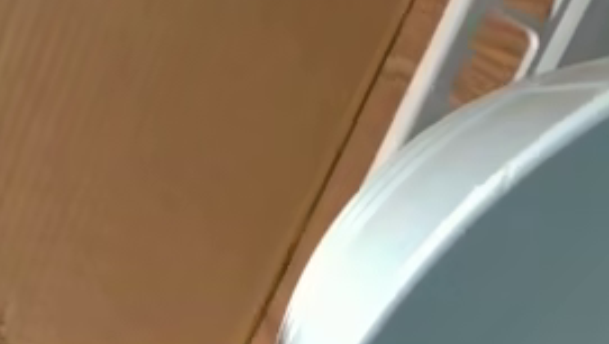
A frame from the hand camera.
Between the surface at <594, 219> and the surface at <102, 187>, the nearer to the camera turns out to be the surface at <594, 219>.
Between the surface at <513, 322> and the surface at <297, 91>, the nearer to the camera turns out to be the surface at <513, 322>.
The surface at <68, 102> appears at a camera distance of 41 cm.
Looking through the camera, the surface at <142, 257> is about 47 cm away.
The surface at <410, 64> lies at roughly 45 cm from the camera.
